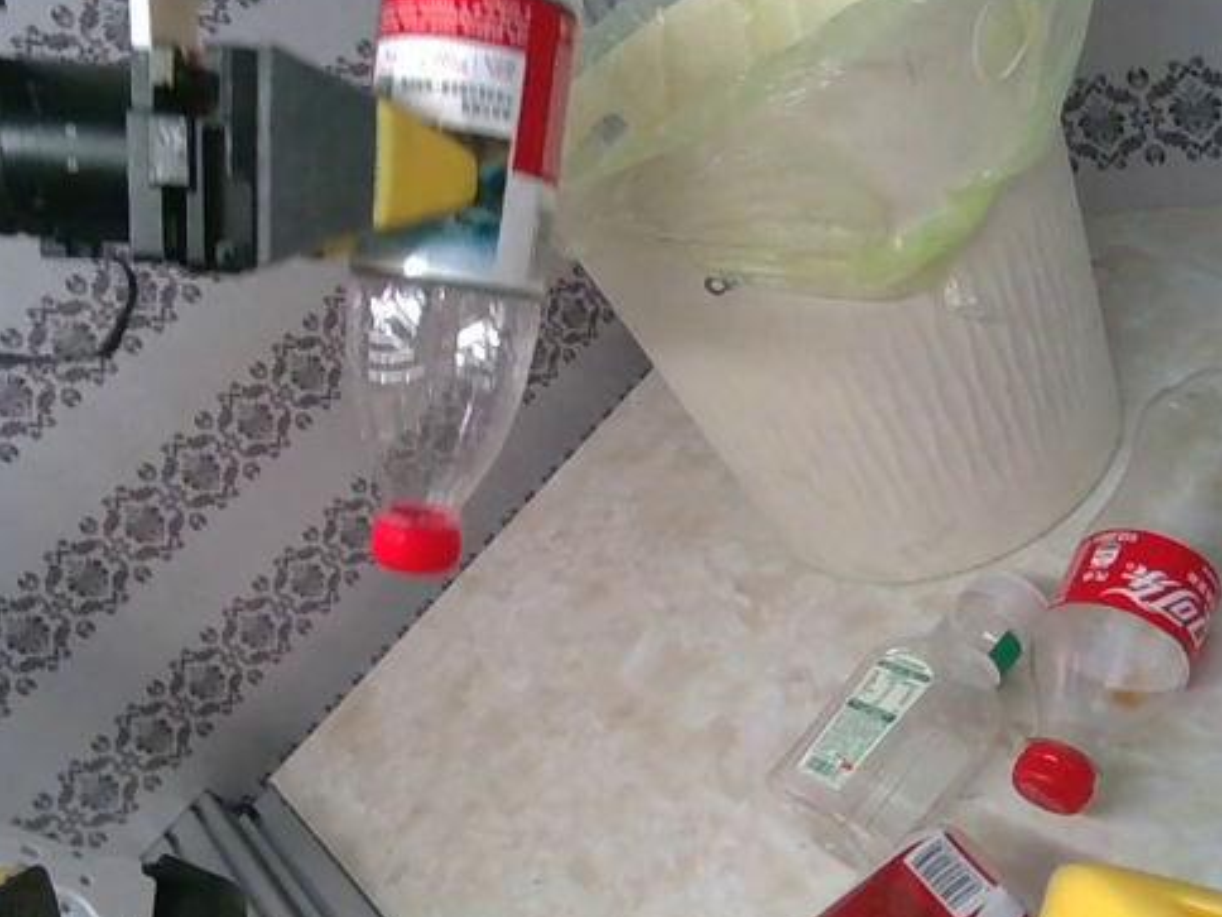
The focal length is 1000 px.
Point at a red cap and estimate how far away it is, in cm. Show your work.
Position in the image: (1056, 776)
Opposite edges: (1040, 807), (1069, 749)
Span in the image = sqrt((1069 - 1040)^2 + (807 - 749)^2) = 65 px
True span: about 2.8 cm
Distance = focal length * true span / span in the image = 1000 * 2.8 / 65 = 43.1 cm
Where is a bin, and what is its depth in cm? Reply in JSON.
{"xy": [821, 208], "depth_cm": 40.9}
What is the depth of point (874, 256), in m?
0.423
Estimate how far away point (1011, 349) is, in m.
0.476
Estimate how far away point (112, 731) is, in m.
0.794
